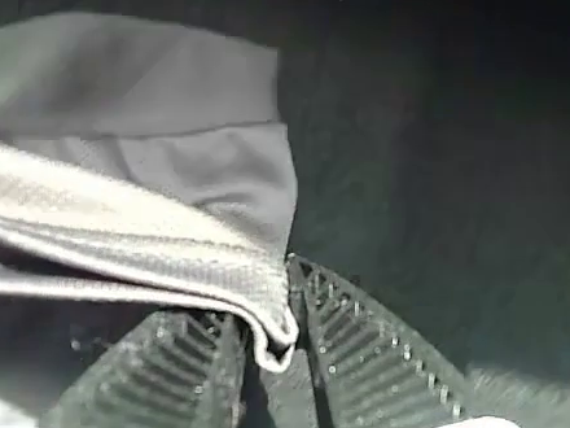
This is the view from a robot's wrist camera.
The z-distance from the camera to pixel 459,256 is 228 mm.
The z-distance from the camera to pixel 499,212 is 234 mm.
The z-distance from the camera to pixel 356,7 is 236 mm.
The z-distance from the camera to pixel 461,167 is 234 mm.
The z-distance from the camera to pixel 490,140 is 238 mm.
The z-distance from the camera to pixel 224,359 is 95 mm.
